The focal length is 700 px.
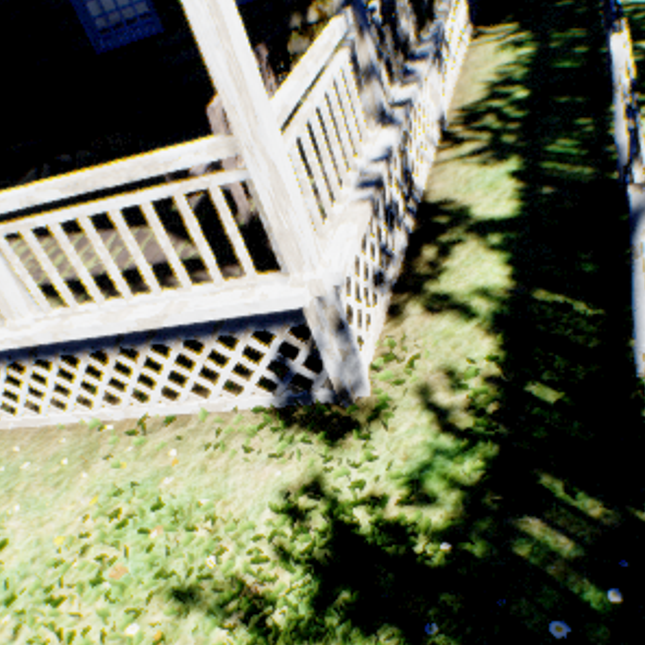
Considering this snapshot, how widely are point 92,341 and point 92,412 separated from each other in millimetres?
877

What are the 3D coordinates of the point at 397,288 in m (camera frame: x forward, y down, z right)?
(6.41, -0.25, 0.67)

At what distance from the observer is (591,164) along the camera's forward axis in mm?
7152

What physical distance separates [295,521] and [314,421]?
37.1 inches

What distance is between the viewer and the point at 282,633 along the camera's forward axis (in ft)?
12.1

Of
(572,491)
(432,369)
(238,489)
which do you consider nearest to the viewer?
(572,491)

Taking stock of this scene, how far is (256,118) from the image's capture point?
411 centimetres

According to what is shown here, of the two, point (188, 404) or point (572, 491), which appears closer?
point (572, 491)

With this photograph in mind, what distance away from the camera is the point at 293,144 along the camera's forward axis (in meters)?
4.68

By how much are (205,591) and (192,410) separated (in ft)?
6.26

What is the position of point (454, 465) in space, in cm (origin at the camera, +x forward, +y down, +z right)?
(441, 94, 85)

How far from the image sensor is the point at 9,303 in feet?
17.9

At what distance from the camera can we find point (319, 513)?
174 inches

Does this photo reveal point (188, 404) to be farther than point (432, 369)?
Yes

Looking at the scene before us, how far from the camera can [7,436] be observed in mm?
6473

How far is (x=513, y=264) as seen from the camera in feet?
20.1

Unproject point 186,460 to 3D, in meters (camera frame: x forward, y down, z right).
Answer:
(5.32, 1.11, -1.07)

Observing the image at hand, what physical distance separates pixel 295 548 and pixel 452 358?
1956 mm

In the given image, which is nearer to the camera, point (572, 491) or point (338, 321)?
point (572, 491)

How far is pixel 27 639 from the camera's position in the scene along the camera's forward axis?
14.1 feet

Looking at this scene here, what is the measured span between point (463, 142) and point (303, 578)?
239 inches

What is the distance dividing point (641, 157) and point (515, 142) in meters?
4.04

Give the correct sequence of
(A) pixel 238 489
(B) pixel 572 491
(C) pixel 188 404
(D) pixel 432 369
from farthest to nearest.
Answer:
(C) pixel 188 404, (D) pixel 432 369, (A) pixel 238 489, (B) pixel 572 491
